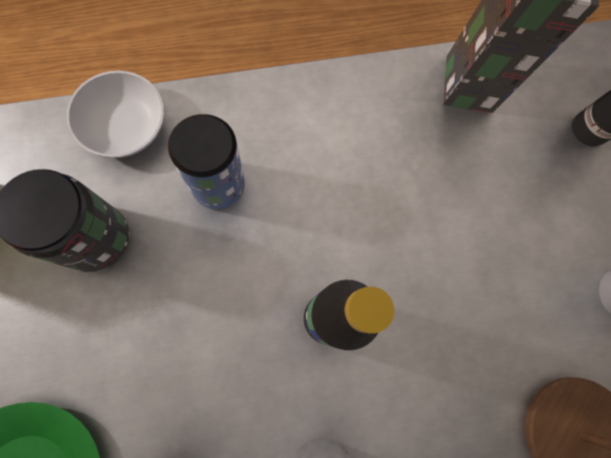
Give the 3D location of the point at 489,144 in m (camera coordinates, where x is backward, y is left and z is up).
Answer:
(-0.569, -0.243, 0.112)

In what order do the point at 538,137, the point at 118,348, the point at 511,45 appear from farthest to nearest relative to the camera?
the point at 538,137 → the point at 118,348 → the point at 511,45

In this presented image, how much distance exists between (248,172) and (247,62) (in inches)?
32.81

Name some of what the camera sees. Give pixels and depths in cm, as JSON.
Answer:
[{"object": "bowl", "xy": [115, 114], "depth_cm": 53.9}, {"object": "jar", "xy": [61, 221], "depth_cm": 38.1}, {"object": "can", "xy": [208, 159], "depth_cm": 40.9}, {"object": "bottle", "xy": [348, 314], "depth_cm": 28.0}]

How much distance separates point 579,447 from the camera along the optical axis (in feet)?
1.561

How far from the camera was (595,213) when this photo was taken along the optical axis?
21.91 inches

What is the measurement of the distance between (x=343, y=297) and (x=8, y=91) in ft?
4.199

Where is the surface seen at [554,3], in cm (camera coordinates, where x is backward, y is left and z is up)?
(-39.1, -22.7, 20.6)

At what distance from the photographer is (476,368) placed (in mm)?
502

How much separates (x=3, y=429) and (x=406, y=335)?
44.4 cm

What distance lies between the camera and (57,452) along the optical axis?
449 mm

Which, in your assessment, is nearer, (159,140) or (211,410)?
(211,410)

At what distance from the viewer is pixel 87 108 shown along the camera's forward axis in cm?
52.9

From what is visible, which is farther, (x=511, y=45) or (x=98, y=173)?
(x=98, y=173)

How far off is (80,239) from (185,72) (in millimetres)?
963

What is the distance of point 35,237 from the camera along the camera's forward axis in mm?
376

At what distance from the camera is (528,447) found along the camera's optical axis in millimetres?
481

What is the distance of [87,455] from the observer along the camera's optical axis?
44.2cm
